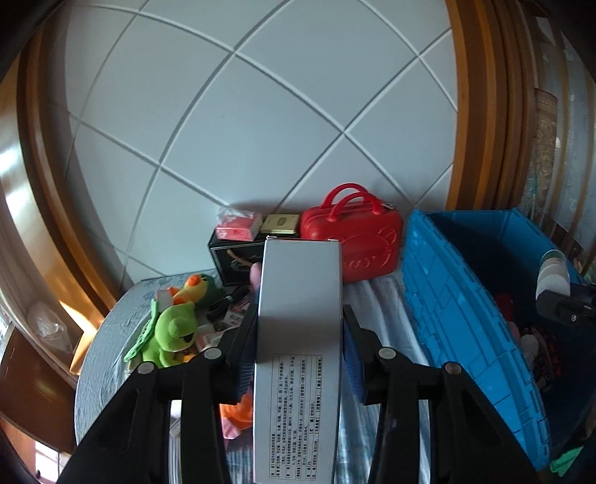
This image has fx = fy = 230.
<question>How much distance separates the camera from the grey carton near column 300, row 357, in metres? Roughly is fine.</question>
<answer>0.10 m</answer>
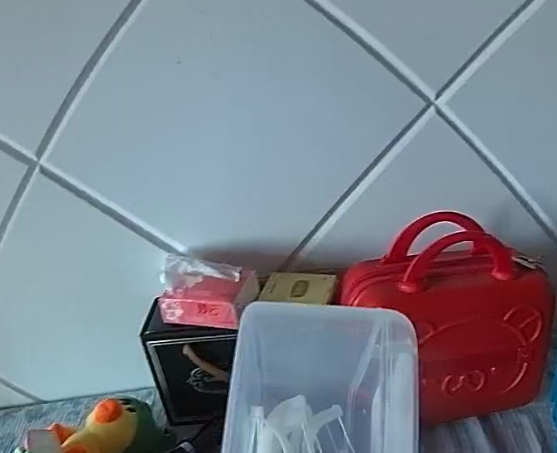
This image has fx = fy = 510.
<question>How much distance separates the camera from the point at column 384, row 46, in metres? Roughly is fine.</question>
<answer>0.70 m</answer>
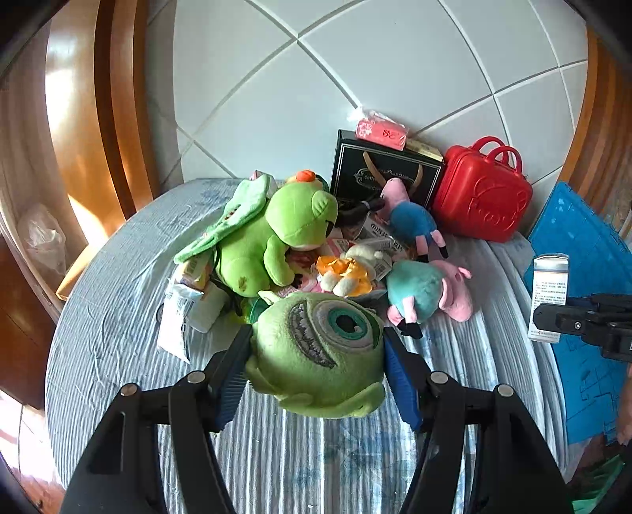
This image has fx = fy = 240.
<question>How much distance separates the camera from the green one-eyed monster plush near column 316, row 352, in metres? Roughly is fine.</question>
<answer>0.09 m</answer>
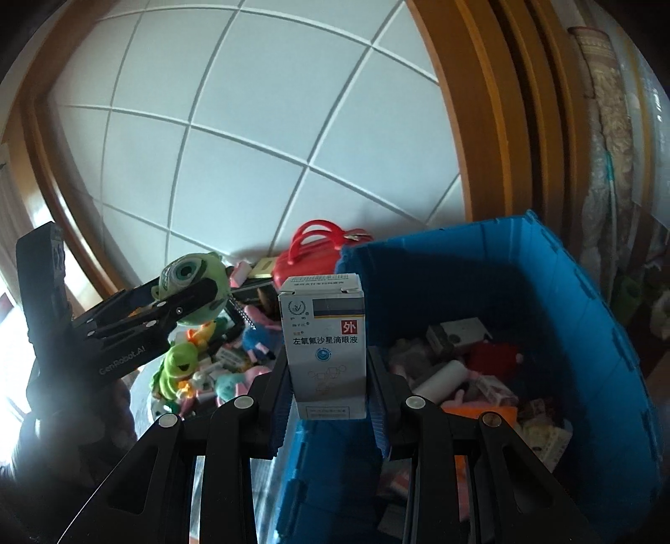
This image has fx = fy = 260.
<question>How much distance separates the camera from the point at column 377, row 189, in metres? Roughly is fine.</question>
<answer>0.74 m</answer>
